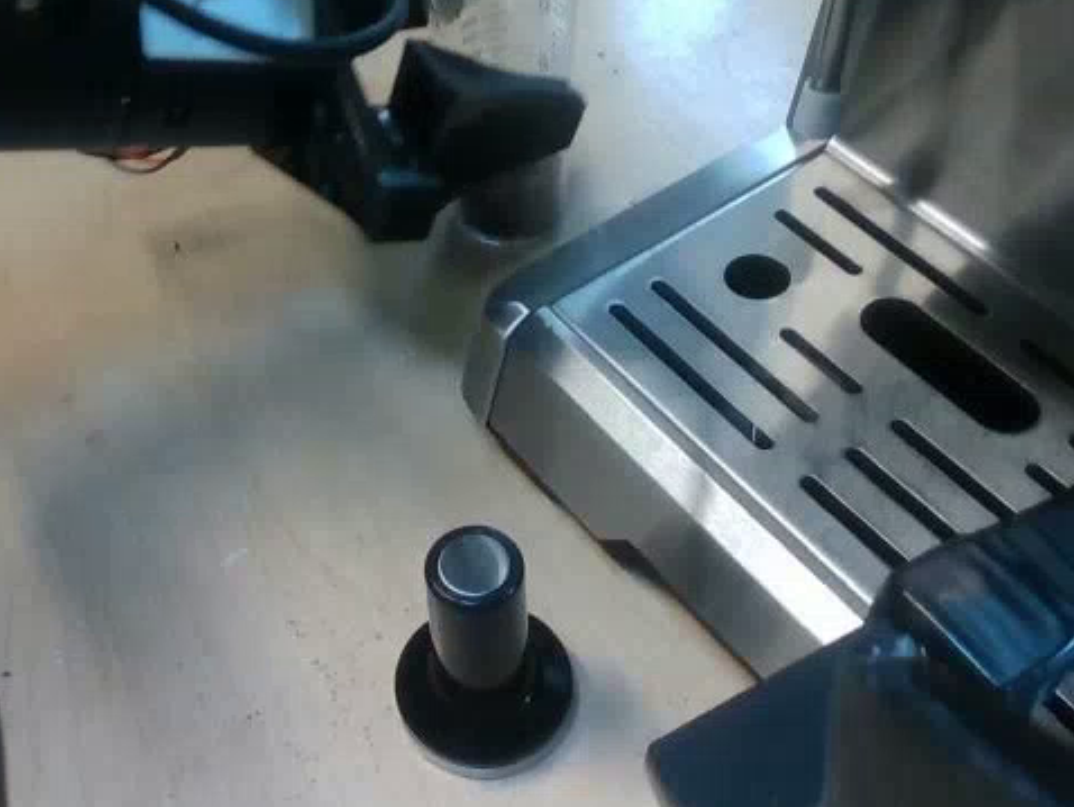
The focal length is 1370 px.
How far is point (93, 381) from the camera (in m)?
0.480
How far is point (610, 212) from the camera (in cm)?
50.5
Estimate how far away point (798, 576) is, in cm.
34.6
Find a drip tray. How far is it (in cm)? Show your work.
Position in the image: (769, 383)
Endpoints: (582, 520), (983, 259)
Size in pixels = sqrt((983 - 582)^2 + (520 - 259)^2) = 478 px
Real size: about 13.6 cm
Distance = focal length * real size / size in pixels = 1370 * 13.6 / 478 = 39.0 cm
